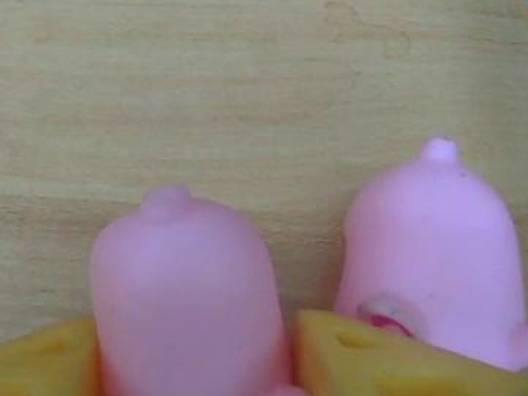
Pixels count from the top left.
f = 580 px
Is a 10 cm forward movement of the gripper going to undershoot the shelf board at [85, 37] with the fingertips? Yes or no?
No.

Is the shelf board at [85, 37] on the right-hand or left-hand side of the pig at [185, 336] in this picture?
Left.

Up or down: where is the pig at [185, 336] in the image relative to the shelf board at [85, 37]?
Down.

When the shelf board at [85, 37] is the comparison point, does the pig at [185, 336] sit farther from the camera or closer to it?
Closer.

